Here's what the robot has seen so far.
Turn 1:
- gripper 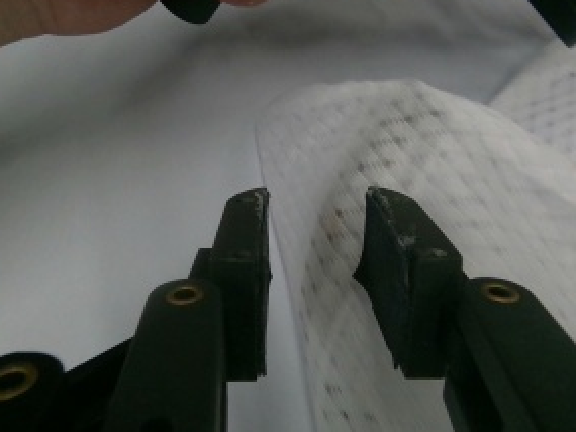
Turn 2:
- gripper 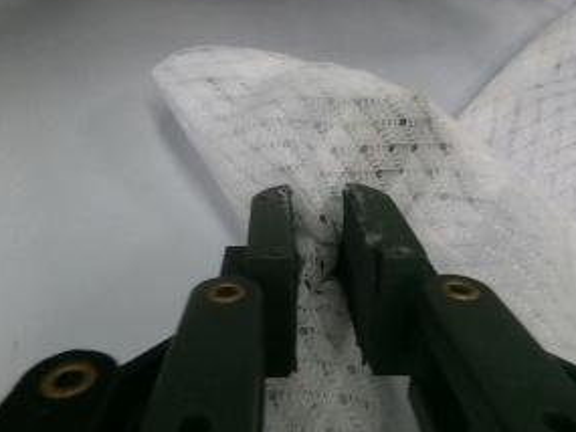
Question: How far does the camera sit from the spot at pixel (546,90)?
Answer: 13.6 centimetres

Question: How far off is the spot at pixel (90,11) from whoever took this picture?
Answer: 16.1 centimetres

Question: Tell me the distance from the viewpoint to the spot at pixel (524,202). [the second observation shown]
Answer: 9.5 centimetres

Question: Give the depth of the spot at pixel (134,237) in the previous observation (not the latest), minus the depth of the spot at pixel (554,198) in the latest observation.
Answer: 5.4 centimetres

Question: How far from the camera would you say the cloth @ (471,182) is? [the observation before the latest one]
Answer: 14.9 centimetres

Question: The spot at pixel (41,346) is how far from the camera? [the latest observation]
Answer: 10.3 centimetres

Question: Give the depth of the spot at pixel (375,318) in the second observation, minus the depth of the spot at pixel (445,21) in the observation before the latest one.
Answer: -11.2 centimetres

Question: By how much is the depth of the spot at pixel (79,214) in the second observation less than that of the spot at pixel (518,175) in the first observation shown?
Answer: 2.9 centimetres

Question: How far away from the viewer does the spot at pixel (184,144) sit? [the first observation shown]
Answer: 18.6 centimetres

